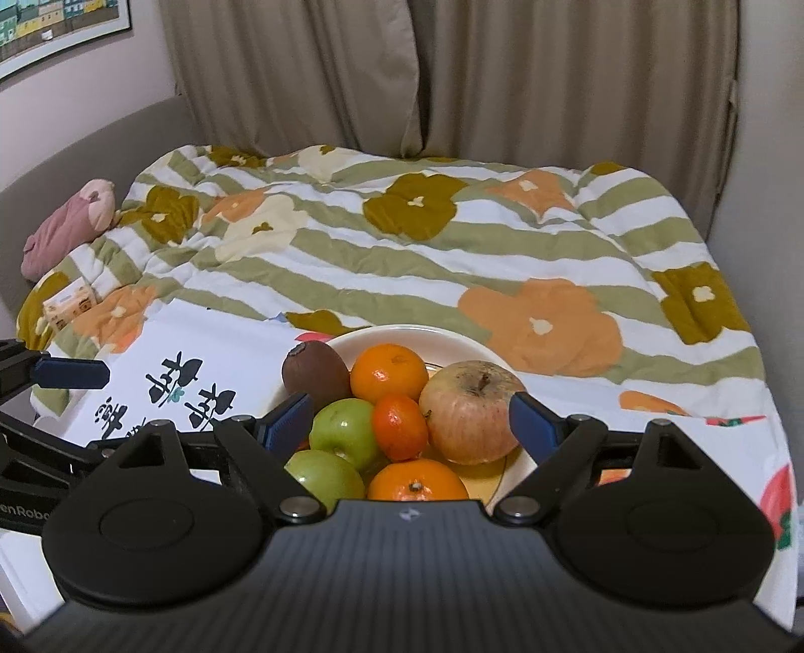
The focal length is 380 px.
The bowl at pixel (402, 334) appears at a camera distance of 0.318 metres.
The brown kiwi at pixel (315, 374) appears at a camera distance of 0.263 metres.
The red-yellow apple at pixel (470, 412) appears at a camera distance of 0.215 metres.
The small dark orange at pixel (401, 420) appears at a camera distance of 0.210 metres.
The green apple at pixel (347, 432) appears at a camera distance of 0.223 metres.
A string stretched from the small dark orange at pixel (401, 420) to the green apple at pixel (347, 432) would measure 0.038 metres.
